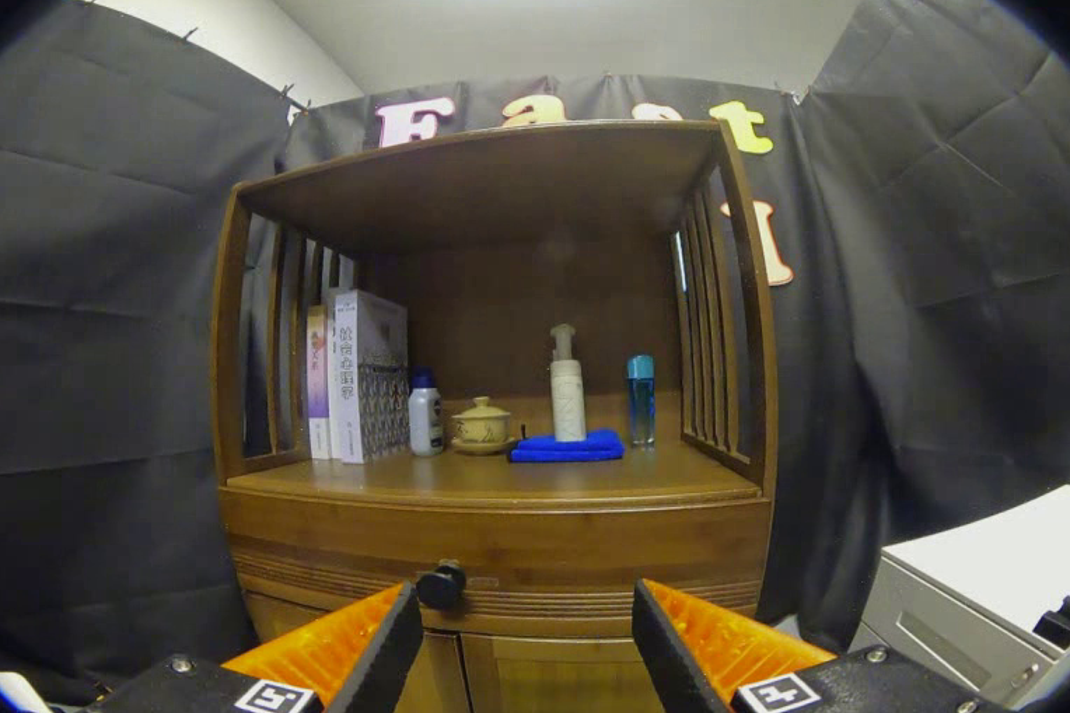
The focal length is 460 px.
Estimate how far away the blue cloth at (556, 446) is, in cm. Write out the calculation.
Physical size ~ 13.0 cm
Edge pixels: (512, 449), (620, 443)
Size in the image = sqrt((620 - 512)**2 + (449 - 443)**2) = 108 px
Distance from the camera = focal length * physical size / size in the image = 460 * 13.0 / 108 = 55.4 cm
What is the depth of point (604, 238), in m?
0.689
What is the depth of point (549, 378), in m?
0.711
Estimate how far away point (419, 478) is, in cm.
46.4
